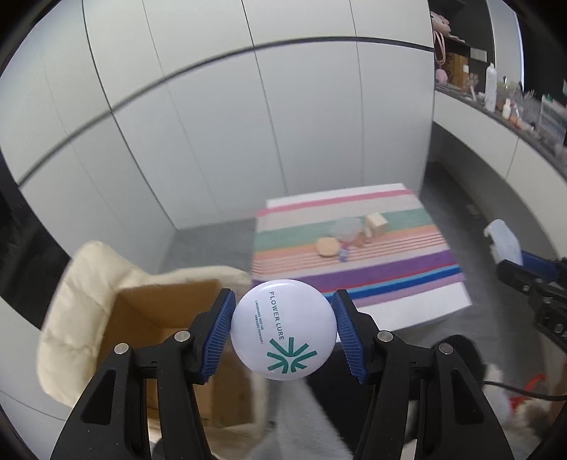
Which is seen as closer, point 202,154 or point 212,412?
point 212,412

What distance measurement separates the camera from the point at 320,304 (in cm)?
11.1

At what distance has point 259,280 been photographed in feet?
1.874

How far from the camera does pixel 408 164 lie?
1104 mm

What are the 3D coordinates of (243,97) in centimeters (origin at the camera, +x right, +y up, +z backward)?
(-18.2, 68.5, -87.5)

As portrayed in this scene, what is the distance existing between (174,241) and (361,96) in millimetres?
1521

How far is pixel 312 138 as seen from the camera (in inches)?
41.05

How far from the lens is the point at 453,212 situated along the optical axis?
1165mm

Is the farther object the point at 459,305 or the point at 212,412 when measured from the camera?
the point at 459,305

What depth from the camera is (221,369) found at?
0.969 ft

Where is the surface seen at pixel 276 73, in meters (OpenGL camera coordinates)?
(-0.023, 0.765, -0.784)

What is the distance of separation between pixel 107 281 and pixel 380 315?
0.741 m

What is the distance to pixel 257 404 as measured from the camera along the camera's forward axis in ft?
1.307

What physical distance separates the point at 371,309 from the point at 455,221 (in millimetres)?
1186

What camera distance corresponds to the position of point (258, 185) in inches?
50.14

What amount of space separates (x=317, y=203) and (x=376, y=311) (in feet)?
1.401

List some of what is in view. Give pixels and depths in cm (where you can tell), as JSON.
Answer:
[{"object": "round white powder compact", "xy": [284, 329], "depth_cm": 10.7}, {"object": "small wooden block", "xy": [376, 223], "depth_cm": 57.6}, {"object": "cream cushioned chair", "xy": [82, 283]}, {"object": "clear lidded container", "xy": [346, 228]}, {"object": "open cardboard box", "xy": [170, 318], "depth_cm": 50.8}, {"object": "striped cloth", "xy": [390, 269], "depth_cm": 52.5}]

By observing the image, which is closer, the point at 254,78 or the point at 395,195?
the point at 395,195
